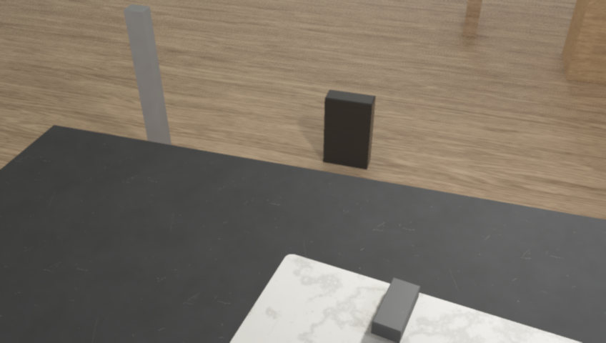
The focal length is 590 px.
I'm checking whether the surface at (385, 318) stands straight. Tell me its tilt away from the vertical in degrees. Roughly 90 deg.
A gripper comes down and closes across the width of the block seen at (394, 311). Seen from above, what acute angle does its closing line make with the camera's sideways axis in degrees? Roughly 25 deg.
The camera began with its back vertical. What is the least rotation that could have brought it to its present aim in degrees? Roughly 36 deg.
